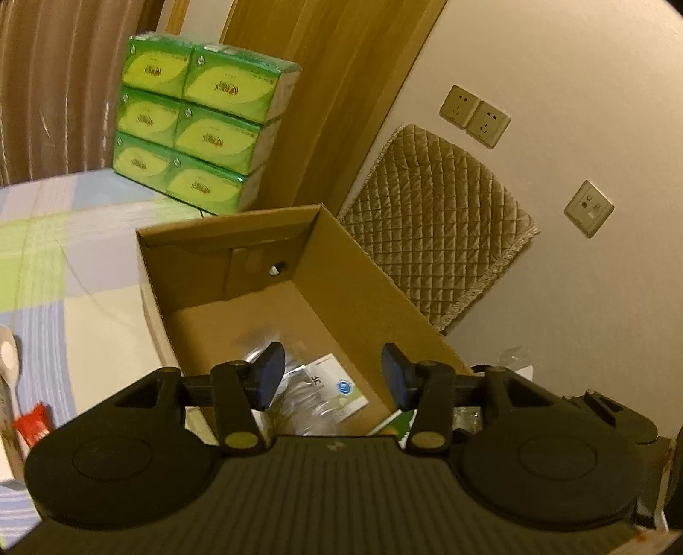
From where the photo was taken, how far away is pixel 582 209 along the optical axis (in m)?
0.498

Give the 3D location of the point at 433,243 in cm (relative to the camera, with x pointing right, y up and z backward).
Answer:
(22.2, 6.7, -70.9)

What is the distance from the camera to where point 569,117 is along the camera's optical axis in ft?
1.540

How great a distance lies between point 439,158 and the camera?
67.2cm

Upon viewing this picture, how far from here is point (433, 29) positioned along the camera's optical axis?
62.6 centimetres

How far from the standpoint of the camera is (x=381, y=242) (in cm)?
81.1

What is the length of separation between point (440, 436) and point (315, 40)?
67.3cm

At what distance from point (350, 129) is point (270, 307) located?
0.567 m

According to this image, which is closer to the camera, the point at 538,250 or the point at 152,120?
the point at 152,120

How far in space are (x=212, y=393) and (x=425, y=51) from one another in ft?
2.909

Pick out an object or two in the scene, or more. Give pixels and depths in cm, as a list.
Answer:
- open cardboard box (239,226): 30.3 cm

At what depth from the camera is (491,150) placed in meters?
0.623

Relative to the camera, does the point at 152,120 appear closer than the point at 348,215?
Yes

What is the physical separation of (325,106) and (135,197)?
0.457 m

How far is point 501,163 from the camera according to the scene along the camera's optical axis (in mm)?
615

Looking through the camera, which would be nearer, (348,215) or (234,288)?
(234,288)

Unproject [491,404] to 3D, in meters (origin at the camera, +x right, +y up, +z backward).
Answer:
(0.042, -0.036, -0.074)

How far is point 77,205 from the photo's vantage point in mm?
369
